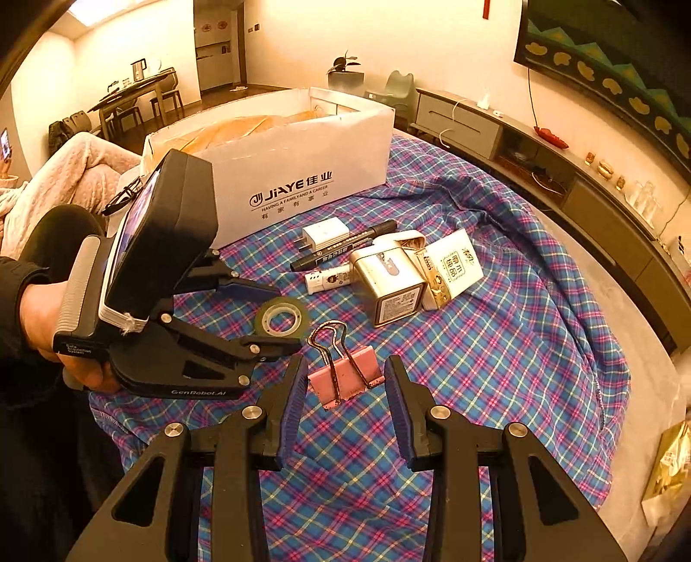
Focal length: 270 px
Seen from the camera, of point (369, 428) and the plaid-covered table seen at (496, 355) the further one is the plaid-covered table seen at (496, 355).
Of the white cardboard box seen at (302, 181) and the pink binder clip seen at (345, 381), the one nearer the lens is the pink binder clip.
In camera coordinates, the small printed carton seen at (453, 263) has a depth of 22.7 cm.
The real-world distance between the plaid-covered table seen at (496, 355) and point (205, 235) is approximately 24.0 cm.
